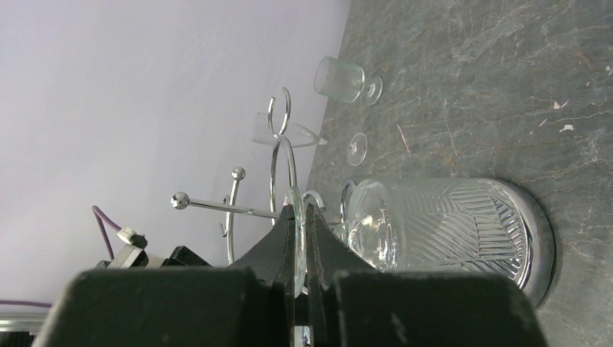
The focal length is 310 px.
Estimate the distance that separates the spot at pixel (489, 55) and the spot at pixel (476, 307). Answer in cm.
I'd say 41.6 cm.
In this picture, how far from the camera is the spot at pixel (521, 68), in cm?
32.3 cm from the camera.
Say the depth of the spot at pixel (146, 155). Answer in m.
0.786 m, roughly.
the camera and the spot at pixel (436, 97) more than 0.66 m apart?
no
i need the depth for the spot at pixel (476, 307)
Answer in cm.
Roughly 3.1 cm from the viewpoint.
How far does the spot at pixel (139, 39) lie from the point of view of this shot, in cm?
I'd say 72.9 cm.
